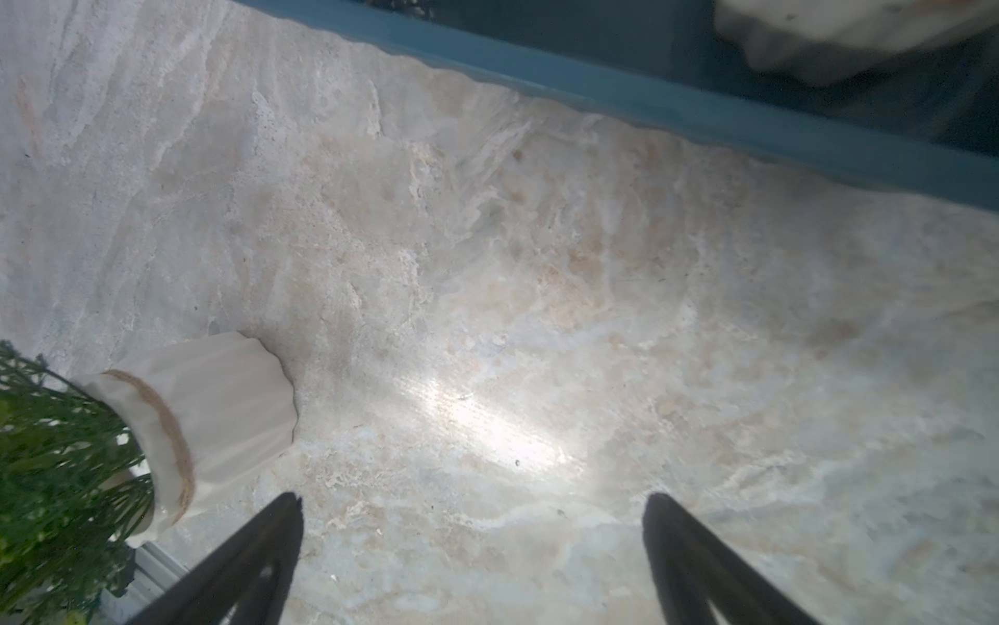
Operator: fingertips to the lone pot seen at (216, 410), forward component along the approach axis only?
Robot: 0.080 m along the approach axis.
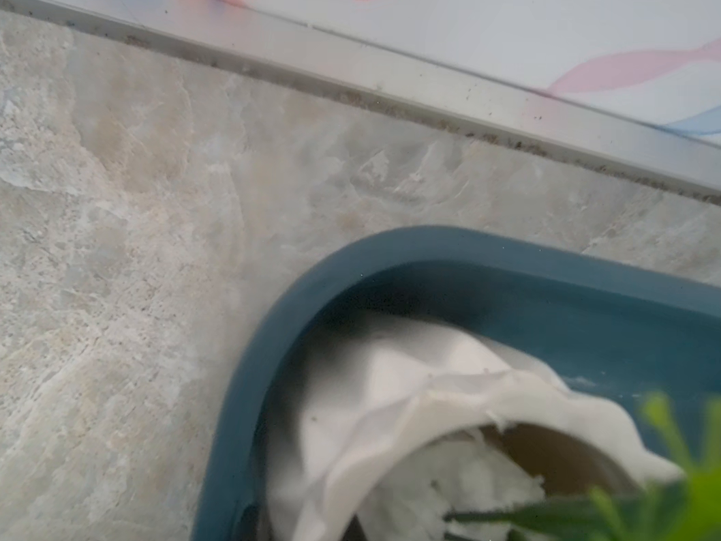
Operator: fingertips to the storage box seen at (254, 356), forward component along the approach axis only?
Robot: 0.018 m along the approach axis.
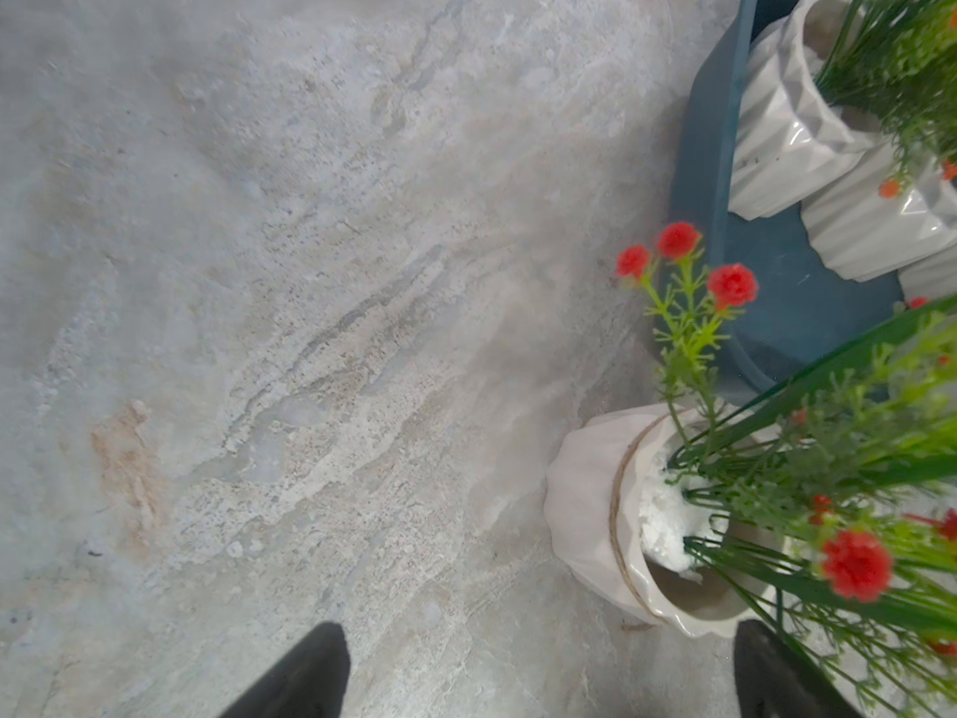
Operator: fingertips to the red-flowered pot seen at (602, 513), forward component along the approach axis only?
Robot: 0.075 m along the approach axis.
